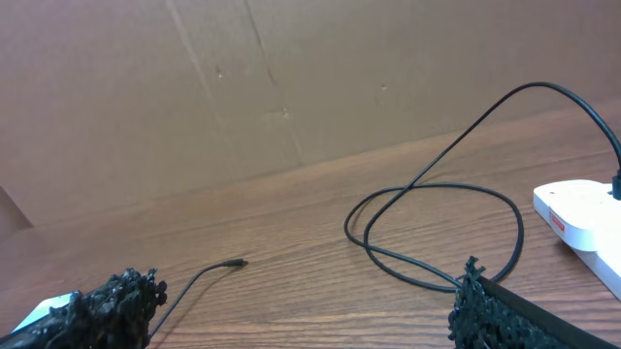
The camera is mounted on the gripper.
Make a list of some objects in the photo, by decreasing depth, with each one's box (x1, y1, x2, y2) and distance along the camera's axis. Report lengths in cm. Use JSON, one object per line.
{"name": "brown cardboard box", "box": [0, 0, 621, 224], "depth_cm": 67.1}
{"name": "white power strip", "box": [534, 179, 621, 301], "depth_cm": 24.9}

